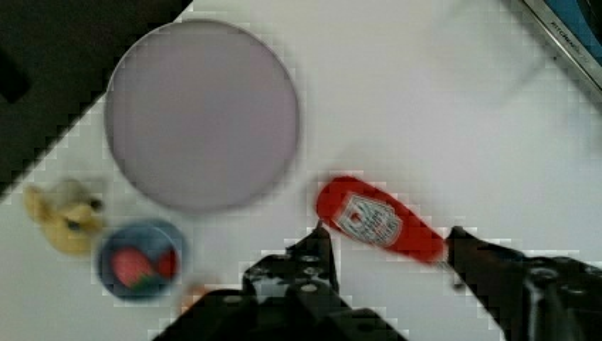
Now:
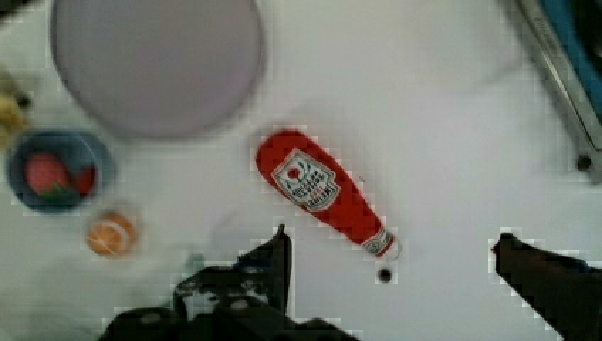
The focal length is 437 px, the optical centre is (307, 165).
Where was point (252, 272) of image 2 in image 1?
on the gripper
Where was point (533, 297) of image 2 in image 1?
on the gripper
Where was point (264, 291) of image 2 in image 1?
on the gripper
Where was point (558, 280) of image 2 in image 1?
on the gripper
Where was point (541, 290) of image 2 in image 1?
on the gripper
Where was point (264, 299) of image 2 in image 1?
on the gripper
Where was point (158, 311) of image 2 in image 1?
on the gripper
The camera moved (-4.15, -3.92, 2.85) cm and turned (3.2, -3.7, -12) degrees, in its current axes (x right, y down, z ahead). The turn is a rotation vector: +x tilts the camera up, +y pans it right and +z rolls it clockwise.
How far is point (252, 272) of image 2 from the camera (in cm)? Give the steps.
In image 1: it moves with the camera, so can't triangulate
Estimated depth ~ 12.5 cm
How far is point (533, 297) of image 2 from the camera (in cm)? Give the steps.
In image 1: it moves with the camera, so can't triangulate
Estimated depth ~ 14.9 cm
